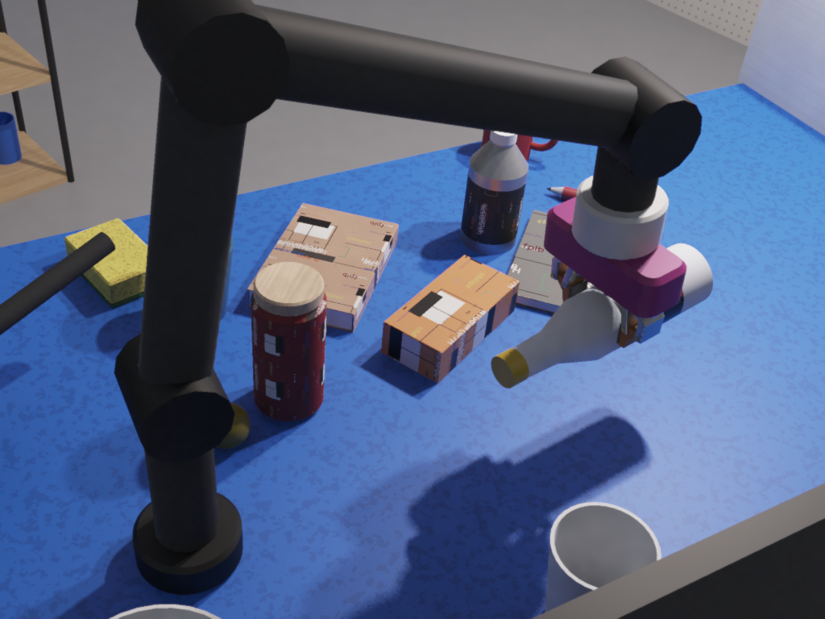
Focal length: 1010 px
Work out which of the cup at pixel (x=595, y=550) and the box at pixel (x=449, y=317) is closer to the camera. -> That's the cup.
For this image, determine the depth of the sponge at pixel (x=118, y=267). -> I'd say 1067 mm.
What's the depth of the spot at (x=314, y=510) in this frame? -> The depth is 885 mm.
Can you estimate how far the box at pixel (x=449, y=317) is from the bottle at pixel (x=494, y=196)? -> 183 mm or so.
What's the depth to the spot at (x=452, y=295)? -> The spot at (x=452, y=295) sits about 1062 mm away.
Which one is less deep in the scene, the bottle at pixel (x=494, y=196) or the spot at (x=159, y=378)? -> That would be the spot at (x=159, y=378).
